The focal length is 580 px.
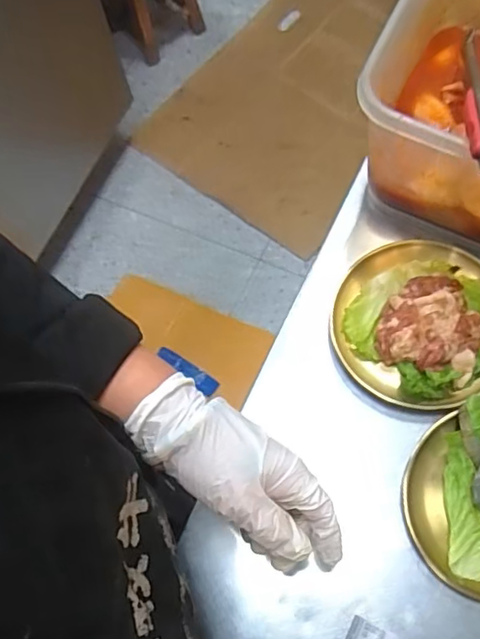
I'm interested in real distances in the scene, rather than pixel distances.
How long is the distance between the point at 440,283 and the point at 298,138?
1.175 m

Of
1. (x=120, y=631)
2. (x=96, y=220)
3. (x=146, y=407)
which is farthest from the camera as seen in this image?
(x=96, y=220)

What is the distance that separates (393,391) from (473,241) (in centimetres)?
17.0

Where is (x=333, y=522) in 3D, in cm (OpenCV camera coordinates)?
(6.2, 13.5, 35.9)

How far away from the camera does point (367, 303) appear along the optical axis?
54.0 centimetres

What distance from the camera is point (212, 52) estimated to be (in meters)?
1.807

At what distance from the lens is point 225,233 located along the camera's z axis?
1.555 m

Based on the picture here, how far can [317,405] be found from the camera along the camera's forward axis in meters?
1.034

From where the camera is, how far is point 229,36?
1.817m

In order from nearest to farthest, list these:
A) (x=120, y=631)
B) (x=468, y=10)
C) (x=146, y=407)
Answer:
(x=120, y=631) → (x=146, y=407) → (x=468, y=10)

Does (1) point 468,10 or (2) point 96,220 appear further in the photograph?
(2) point 96,220

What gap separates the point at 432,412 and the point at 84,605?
0.364m

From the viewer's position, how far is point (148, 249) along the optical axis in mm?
1575

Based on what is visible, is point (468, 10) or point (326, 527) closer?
point (326, 527)

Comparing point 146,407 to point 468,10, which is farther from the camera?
point 468,10

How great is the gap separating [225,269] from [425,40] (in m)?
0.952

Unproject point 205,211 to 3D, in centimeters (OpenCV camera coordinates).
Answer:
(-7.9, -25.8, 159.6)

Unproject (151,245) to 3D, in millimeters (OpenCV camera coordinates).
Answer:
(-216, -170, 1579)

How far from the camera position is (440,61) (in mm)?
614

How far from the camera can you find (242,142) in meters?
1.653

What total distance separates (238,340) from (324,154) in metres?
0.529

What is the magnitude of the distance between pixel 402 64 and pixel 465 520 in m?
0.448

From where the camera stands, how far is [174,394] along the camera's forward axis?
1.107ft
